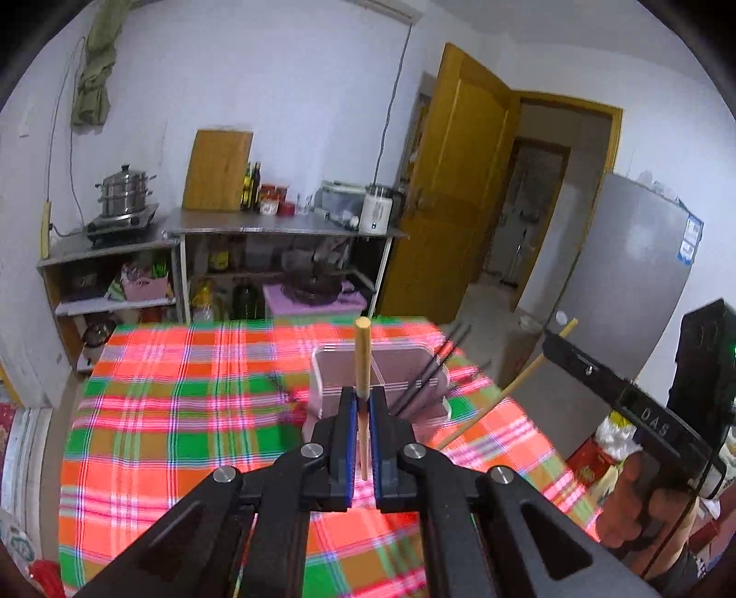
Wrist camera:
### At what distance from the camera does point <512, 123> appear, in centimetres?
144.3 cm.

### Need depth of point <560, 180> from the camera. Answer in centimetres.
211.6 cm.

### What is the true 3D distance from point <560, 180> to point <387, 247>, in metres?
2.271 m.

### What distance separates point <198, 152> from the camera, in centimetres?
106.8 cm.

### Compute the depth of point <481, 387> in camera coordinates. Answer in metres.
0.514 m.

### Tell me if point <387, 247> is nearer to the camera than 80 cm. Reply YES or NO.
NO.

